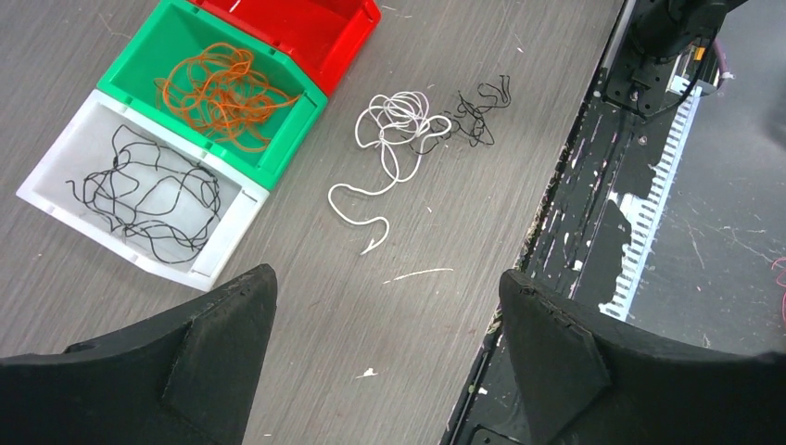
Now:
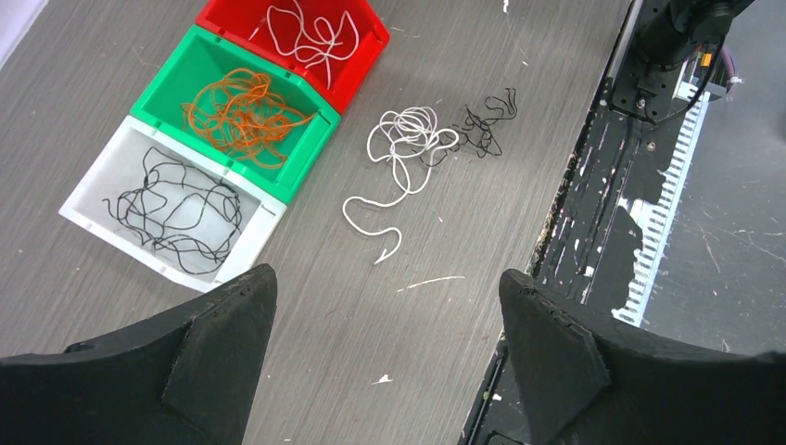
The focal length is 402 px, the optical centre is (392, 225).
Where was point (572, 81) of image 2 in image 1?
[566, 70]
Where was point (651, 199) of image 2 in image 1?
[640, 194]
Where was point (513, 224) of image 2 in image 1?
[504, 216]
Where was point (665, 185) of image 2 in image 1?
[655, 180]
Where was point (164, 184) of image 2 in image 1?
[136, 165]
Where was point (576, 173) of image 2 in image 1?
[567, 165]
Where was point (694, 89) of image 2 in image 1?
[686, 83]
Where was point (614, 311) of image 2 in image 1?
[601, 305]
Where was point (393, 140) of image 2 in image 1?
[382, 125]
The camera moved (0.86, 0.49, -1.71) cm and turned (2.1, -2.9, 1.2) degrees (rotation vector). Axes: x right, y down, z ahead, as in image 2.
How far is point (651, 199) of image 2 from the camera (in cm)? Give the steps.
Match in image 1: (640, 194)
Lens distortion: small
Corrected for the turn = (640, 194) rotated by (-2.1, 2.9, -1.2) degrees = (668, 202)
Shift in x = 668 - 651 = 17 px
Pixels from centre = 668 - 392 = 276 px
Depth = (focal length * move right - pixels from centre * move ahead) / shift = (402 * 0.86 - 276 * (-1.71)) / 17 = (345.72 - (-471.96)) / 17 = 817.68 / 17 = 48.1 cm
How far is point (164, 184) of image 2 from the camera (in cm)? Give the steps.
Match in image 1: (136, 165)
Lens distortion: small
Corrected for the turn = (136, 165) rotated by (-2.1, 2.9, -1.2) degrees = (164, 187)
Shift in y = 187 - 184 = 3 px, too small to triangulate
Estimated depth: about 45.9 cm
